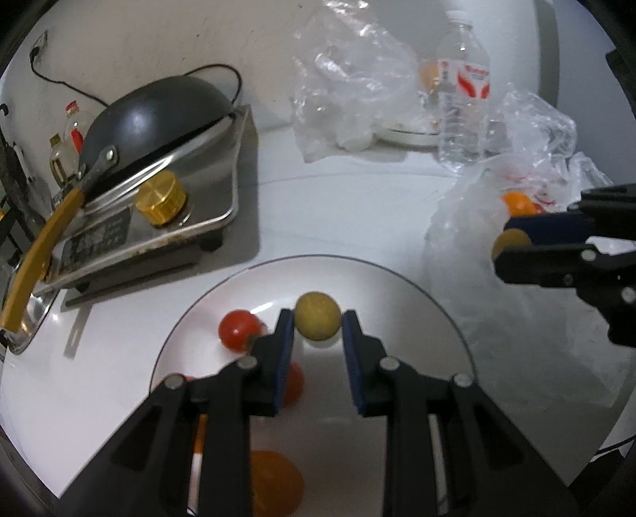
<question>Where should a robot be, left or right of the white plate @ (429, 302), to pull it away from the side edge of the picture it's nearest?
a: left
b: right</question>
<answer>a: left</answer>
<question>If only the right half of the picture were blacked out, would the white plate @ (429, 302) be mostly blacked out too?
a: yes
b: no</question>
<answer>a: yes</answer>
